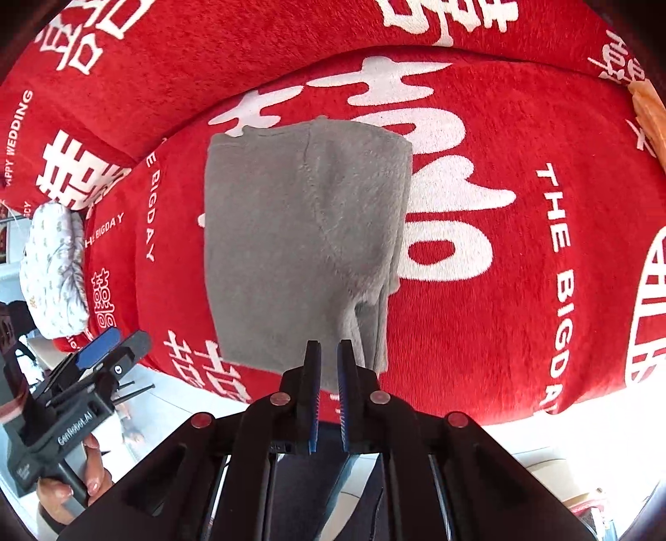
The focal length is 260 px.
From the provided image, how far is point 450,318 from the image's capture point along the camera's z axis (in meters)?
0.272

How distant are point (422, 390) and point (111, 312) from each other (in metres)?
0.887

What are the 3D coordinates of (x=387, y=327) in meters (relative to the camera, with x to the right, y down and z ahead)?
(0.072, 0.054, 0.297)

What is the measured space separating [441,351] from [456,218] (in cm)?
15.9

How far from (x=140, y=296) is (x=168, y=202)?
0.871 feet

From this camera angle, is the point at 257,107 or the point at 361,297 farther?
the point at 257,107

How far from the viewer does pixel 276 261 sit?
0.287m

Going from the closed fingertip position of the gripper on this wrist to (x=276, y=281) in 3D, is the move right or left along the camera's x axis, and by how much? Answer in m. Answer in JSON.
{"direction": "left", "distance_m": 0.060}

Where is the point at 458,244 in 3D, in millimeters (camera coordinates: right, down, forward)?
(150, -44, 263)

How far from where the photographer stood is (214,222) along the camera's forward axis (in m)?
0.321

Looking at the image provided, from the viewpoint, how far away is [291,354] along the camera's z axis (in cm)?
29.0

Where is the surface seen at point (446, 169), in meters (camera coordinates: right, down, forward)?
(0.144, -0.137, 0.263)

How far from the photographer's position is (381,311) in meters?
0.261

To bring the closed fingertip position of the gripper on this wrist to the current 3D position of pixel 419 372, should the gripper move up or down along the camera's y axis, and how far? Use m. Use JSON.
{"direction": "down", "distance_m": 0.076}

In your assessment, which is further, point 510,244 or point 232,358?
point 232,358

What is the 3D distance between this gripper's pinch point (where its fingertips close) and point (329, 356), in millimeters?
145

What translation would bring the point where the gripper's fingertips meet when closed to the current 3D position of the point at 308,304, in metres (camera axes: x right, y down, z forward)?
(-0.021, -0.014, 0.147)

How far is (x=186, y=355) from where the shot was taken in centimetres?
46.5

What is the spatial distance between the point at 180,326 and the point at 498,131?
0.637m

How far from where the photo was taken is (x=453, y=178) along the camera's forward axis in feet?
0.855

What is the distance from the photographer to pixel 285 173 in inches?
10.93

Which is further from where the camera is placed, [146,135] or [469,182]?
[146,135]

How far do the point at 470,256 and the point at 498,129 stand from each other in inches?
7.35

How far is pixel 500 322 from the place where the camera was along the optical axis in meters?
0.252

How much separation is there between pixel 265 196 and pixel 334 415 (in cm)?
34.7
